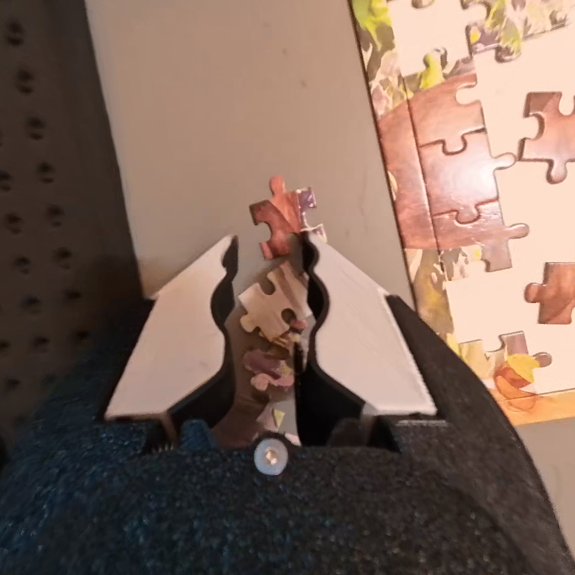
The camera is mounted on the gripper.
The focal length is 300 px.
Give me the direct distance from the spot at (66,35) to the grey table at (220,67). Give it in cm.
About 7.6 cm.
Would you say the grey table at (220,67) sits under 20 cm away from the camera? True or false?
True.
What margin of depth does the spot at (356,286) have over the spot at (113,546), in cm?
About 5.6 cm.
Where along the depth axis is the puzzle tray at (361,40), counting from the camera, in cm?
About 13.6 cm.
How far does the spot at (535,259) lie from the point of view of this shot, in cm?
About 15.1 cm.
